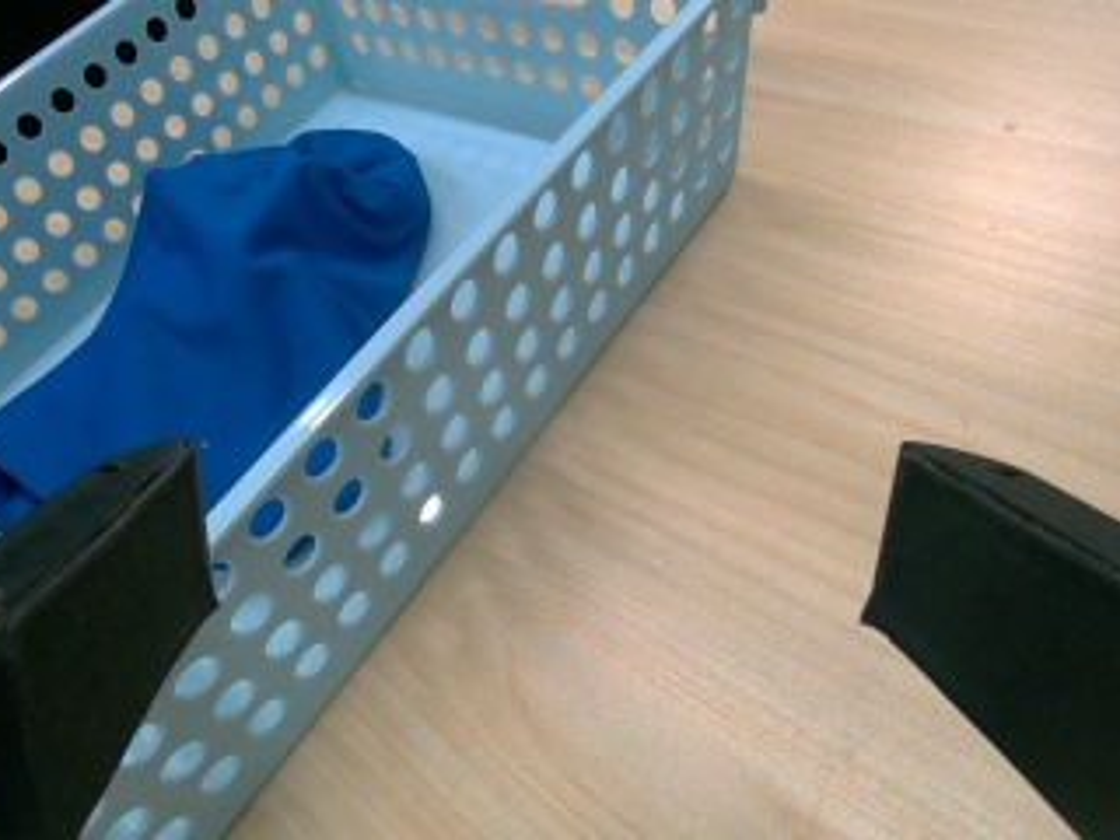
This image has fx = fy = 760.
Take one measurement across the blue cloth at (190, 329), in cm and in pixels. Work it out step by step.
Physical span ≈ 18.2 cm
Opposite edges: (6, 527), (374, 133)
Apparent span = sqrt((374 - 6)^2 + (527 - 133)^2) = 539 px
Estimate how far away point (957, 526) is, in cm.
7.9
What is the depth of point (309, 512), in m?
0.149
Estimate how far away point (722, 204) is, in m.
0.254
